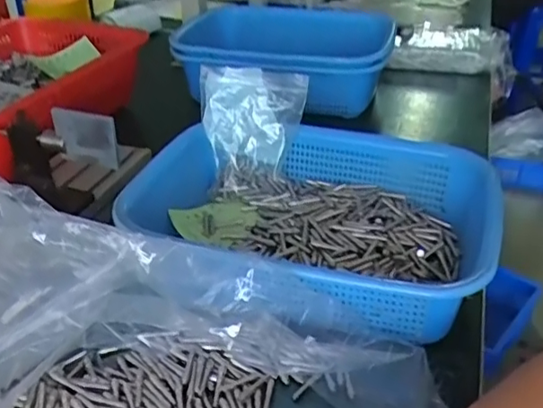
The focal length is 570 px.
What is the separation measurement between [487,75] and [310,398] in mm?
747

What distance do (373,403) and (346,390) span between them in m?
0.020

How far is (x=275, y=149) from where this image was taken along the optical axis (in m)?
0.560

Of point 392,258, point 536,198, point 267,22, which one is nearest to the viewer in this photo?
point 392,258

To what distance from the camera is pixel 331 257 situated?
466 millimetres

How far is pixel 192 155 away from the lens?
0.555 m

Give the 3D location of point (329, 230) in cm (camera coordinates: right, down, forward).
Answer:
(5.0, 2.3, 49.1)

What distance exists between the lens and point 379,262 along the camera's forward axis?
45.9 cm

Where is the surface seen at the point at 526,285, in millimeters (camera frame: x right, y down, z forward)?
(686, 219, 1533)

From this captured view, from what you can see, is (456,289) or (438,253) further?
(438,253)

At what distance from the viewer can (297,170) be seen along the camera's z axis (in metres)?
0.579

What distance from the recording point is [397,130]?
32.02 inches

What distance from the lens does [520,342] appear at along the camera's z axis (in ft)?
4.688

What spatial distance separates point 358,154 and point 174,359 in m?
0.268

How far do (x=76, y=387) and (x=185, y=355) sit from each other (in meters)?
0.075

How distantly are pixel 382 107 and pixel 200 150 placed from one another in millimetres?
398

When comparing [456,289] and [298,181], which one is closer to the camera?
[456,289]

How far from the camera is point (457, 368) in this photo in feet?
1.305

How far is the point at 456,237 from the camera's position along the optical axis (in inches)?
20.05

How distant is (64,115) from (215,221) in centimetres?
16.9

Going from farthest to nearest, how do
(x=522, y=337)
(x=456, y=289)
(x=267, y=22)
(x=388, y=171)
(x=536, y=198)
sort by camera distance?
(x=536, y=198) > (x=522, y=337) > (x=267, y=22) > (x=388, y=171) > (x=456, y=289)

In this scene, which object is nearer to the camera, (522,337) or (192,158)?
(192,158)

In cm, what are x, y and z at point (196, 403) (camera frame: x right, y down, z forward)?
(-4.9, 12.9, 37.0)
